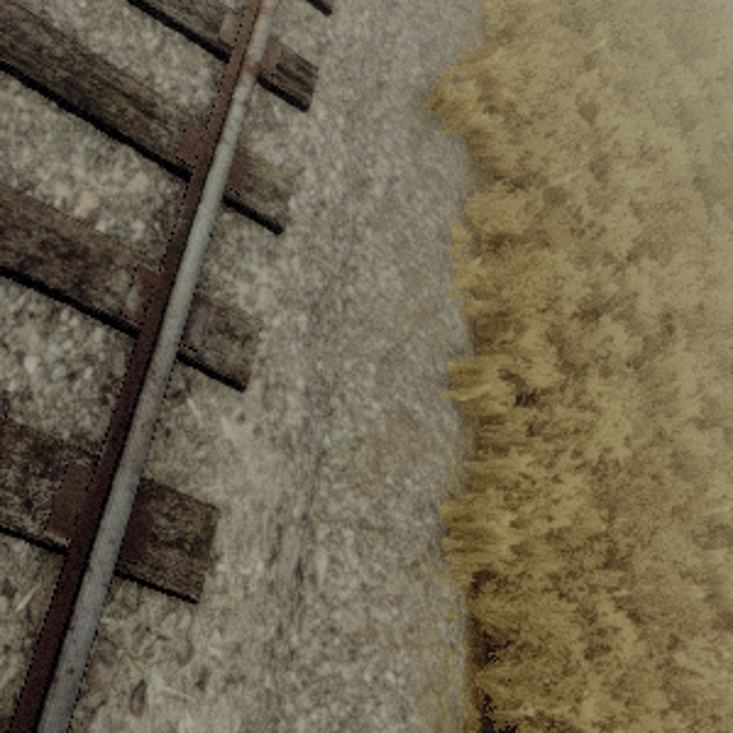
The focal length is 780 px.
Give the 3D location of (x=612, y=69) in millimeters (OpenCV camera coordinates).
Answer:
(2704, -3350, 9202)

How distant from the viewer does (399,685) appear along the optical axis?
147 inches

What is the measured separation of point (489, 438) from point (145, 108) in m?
3.12

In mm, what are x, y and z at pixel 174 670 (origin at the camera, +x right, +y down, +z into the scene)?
(-736, 1151, 2898)

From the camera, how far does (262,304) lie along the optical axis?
388cm

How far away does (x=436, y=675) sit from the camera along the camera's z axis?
157 inches

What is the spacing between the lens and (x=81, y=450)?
2.92 metres

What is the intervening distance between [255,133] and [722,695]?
15.1ft

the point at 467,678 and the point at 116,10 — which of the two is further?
the point at 467,678

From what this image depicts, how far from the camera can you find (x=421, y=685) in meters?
3.84

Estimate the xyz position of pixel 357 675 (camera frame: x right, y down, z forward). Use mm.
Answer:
(-58, 1407, 3588)

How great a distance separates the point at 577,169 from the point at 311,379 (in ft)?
14.8

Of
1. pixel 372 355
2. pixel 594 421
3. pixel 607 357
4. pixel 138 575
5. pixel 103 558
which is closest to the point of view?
pixel 103 558

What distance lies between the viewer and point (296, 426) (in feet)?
12.4

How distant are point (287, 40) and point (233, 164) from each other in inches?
51.1

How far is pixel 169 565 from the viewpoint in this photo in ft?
9.78

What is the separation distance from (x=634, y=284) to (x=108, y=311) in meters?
5.14

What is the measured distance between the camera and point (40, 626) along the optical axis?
2.64 metres

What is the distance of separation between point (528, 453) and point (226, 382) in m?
2.49

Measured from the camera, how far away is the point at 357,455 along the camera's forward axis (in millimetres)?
4108

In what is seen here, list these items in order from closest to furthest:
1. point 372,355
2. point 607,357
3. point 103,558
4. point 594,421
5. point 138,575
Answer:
point 103,558
point 138,575
point 372,355
point 594,421
point 607,357

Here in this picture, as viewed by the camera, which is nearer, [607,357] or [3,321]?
[3,321]
